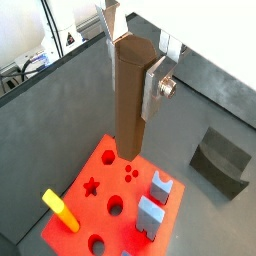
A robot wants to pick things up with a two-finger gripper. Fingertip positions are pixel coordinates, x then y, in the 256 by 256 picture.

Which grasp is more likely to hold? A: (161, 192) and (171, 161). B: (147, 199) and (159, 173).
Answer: B

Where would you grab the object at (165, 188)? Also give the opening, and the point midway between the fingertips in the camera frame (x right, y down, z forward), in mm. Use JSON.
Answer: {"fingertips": [[151, 176], [169, 202]], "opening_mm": 55, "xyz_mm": [77, 99, 343]}

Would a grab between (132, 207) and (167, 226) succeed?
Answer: Yes

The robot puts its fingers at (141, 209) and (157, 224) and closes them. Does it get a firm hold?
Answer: No

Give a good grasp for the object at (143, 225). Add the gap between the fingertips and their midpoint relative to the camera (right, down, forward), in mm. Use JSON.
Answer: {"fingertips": [[135, 202], [163, 231]], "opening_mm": 57, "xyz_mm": [42, 113, 268]}

